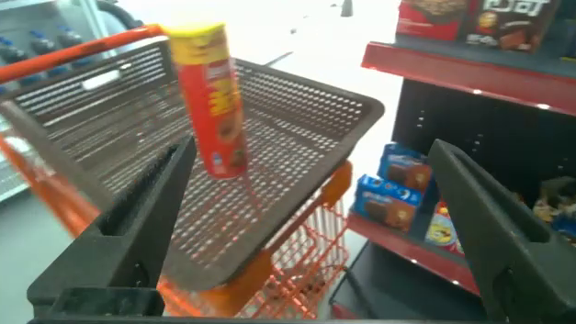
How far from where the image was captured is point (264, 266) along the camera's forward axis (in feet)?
1.072

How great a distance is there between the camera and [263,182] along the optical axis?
0.444 meters

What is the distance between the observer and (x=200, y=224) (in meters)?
0.388

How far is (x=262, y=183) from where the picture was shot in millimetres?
442

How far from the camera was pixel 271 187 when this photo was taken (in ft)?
1.433

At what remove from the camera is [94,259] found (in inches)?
2.82
